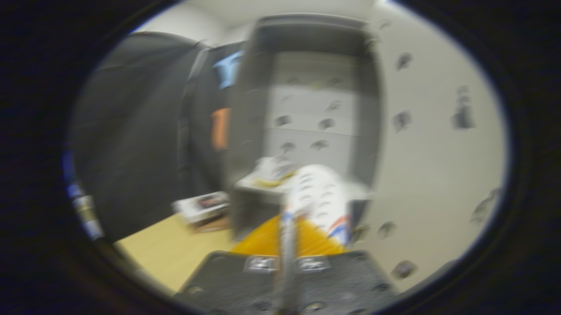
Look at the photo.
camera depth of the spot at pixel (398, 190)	7.6 inches.
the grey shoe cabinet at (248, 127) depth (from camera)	16.5 inches.
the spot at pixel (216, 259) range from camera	2.4 inches.
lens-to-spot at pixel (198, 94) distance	33.3 inches.
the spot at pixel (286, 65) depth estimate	21.5 inches.
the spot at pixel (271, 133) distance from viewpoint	23.4 inches.
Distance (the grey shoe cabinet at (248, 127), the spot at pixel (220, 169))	22.7 inches.
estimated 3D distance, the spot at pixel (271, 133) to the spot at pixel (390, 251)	22.6 inches.
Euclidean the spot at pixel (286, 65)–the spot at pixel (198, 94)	26.3 inches.
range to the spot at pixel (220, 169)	34.9 inches.
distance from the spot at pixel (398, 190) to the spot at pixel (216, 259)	10.6 inches.
